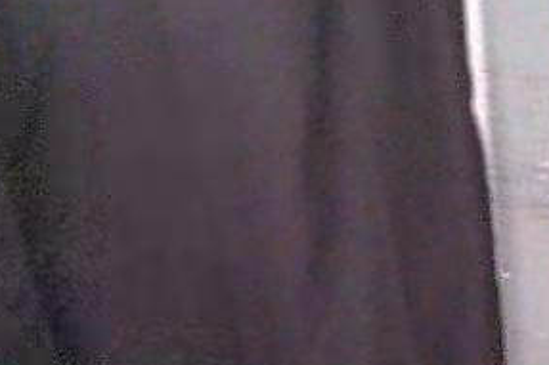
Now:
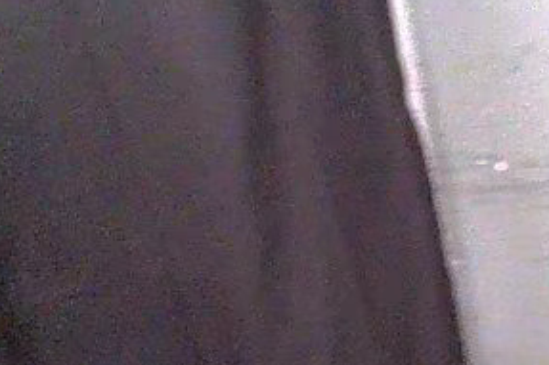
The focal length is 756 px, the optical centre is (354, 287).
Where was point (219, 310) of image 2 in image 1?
[261, 300]
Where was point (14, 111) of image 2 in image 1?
[77, 84]
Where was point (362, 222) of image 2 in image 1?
[414, 225]
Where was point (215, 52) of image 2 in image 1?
[283, 40]
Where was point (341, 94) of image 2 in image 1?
[406, 94]
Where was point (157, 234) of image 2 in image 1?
[207, 218]
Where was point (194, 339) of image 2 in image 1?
[233, 327]
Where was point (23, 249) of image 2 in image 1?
[74, 222]
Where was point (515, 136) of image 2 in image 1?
out of view
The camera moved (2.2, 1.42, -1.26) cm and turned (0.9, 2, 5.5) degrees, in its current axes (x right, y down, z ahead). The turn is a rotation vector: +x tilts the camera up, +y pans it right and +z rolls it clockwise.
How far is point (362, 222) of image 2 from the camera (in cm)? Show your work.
Same point in image 1: (414, 225)
Lens distortion: small
Without the rotation = (414, 225) rotated by (-0.9, -2, -5.5) degrees = (382, 233)
Disparity in x = 382 - 362 = 20 px
Pixels from centre = 382 - 354 = 28 px
Depth = (focal length * move right - pixels from centre * move ahead) / disparity = (756 * 2.2 - 28 * (-1.26)) / 20 = (1663.2 - (-35.28)) / 20 = 1698.48 / 20 = 84.9 cm
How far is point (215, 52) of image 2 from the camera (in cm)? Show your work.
Same point in image 1: (283, 40)
Lens distortion: small
Without the rotation = (283, 40) rotated by (-0.9, -2, -5.5) degrees = (234, 61)
Disparity in x = 234 - 215 = 19 px
Pixels from centre = 234 - 354 = -120 px
Depth = (focal length * move right - pixels from centre * move ahead) / disparity = (756 * 2.2 - (-120) * (-1.26)) / 19 = (1663.2 - 151.2) / 19 = 1512 / 19 = 79.6 cm
